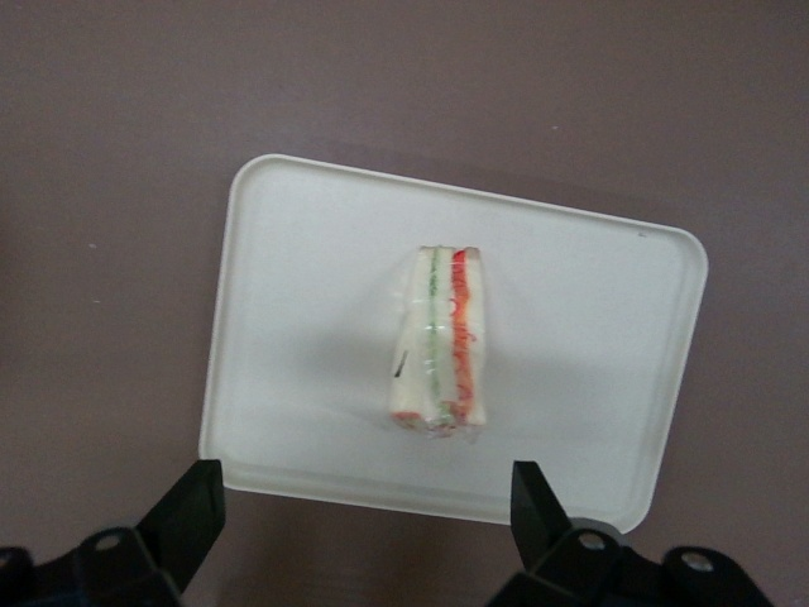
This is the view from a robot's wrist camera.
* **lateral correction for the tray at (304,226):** left
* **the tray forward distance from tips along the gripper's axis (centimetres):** 22.8
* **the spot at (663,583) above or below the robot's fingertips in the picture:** below
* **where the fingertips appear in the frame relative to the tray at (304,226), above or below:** below
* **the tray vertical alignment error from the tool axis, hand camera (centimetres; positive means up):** 7.9
